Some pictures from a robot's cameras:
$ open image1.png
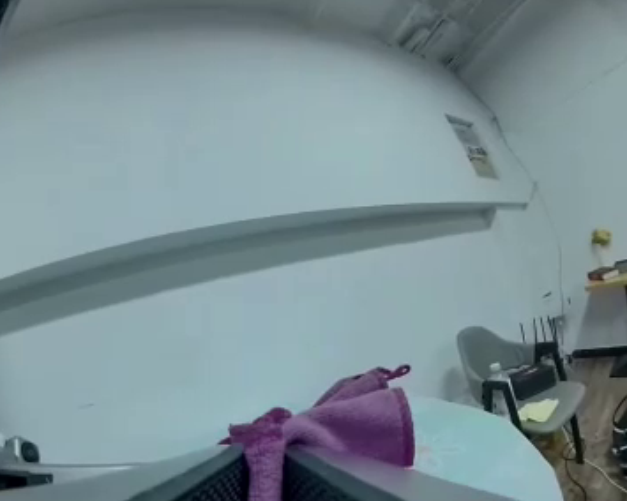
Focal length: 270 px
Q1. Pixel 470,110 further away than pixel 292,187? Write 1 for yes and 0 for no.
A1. 1

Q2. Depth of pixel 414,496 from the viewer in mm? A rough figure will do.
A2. 55 mm

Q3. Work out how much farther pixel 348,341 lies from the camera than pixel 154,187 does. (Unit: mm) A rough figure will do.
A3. 263 mm

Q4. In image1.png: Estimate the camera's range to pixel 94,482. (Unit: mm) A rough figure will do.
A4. 42 mm

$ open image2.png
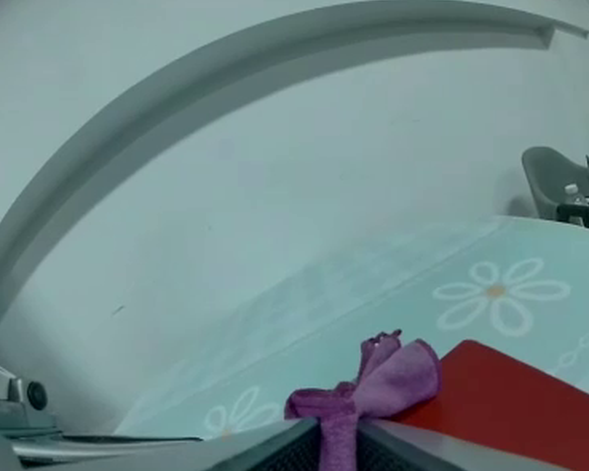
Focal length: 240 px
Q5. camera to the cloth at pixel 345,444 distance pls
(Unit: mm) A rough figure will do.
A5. 74 mm

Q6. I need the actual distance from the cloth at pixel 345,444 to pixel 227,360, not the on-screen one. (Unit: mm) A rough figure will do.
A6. 424 mm

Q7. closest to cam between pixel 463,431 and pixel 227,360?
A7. pixel 463,431

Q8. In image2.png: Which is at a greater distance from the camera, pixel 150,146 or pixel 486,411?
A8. pixel 150,146

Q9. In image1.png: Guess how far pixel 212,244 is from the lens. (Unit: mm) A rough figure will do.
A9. 1012 mm

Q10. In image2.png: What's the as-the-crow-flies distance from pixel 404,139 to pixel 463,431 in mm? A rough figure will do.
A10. 927 mm

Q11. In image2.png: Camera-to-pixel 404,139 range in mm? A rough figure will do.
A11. 825 mm

